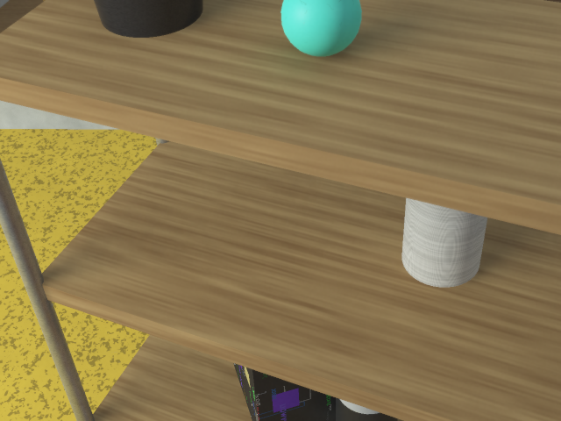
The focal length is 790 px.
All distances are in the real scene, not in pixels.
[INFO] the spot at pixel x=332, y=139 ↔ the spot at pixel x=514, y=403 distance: 19.1cm
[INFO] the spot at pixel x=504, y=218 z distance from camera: 32.2cm
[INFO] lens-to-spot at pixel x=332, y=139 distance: 34.5cm
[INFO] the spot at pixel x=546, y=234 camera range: 52.5cm
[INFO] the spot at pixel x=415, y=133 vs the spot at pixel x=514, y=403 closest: the spot at pixel x=415, y=133
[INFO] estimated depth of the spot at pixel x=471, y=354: 45.5cm
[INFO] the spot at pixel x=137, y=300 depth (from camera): 50.0cm
